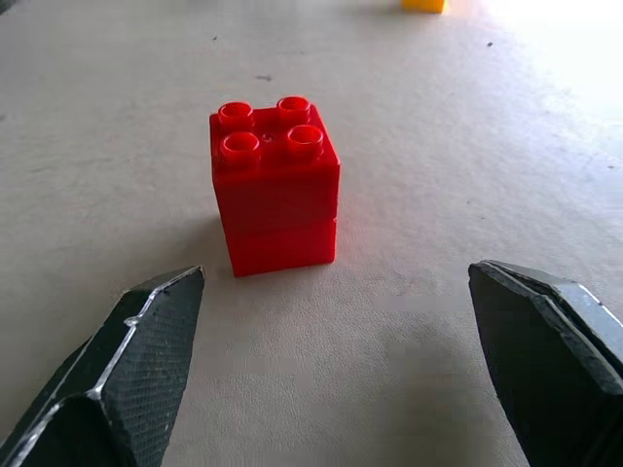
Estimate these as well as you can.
Which is at a greater distance from the camera, the spot at pixel (309,426) or the spot at pixel (197,246)? Answer in JSON. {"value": "spot at pixel (197,246)"}
Is the spot at pixel (427,268) in front of the spot at pixel (325,447), as seen from the camera? Answer in JSON. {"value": false}
the depth at the spot at pixel (297,161) (inches)? Answer in JSON. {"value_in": 3.9}
